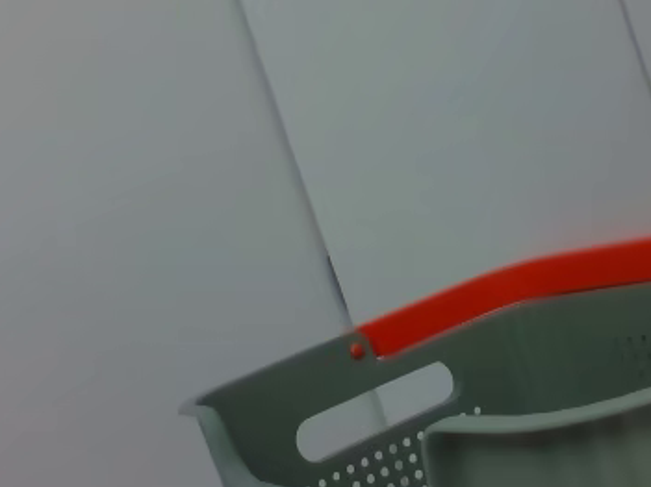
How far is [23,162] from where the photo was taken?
88.1cm

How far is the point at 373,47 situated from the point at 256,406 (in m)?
0.31

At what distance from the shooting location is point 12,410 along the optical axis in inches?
33.84

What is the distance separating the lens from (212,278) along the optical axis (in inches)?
36.84

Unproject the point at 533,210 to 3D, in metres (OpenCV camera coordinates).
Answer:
(0.134, -0.022, 0.728)

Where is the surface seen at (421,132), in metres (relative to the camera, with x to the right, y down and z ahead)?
(0.069, -0.080, 0.803)

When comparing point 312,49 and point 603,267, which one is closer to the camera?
point 603,267

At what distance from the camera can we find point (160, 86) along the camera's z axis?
3.058 ft

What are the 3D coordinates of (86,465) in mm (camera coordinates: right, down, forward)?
(-187, 174, 879)

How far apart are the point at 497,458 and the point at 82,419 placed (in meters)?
0.60

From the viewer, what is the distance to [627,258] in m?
0.64

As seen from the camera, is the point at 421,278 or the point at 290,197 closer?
the point at 421,278

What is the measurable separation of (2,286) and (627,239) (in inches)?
18.64

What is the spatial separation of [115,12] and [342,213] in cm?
25.1

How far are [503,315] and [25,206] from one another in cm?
39.5

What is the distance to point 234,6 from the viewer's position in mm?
964

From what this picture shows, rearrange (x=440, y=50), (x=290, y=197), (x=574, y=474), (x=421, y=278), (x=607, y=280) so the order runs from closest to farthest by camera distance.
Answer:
(x=574, y=474) → (x=607, y=280) → (x=440, y=50) → (x=421, y=278) → (x=290, y=197)

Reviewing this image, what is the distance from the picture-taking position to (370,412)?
999 millimetres

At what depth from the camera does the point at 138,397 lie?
2.957 ft

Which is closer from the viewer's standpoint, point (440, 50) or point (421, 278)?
point (440, 50)

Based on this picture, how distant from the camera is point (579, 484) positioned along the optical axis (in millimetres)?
324

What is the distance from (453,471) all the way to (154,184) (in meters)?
0.60

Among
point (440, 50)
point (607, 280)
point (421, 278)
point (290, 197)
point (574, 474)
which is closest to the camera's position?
point (574, 474)
